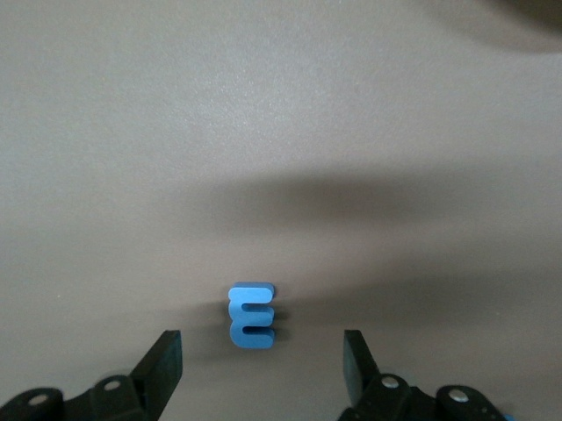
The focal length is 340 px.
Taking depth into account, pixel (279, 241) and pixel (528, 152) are 13 cm apart.
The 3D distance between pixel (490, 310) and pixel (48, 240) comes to 25 cm.
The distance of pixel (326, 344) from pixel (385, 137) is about 12 cm.
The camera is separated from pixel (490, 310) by 18 cm.
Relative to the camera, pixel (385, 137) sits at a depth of 17 cm.
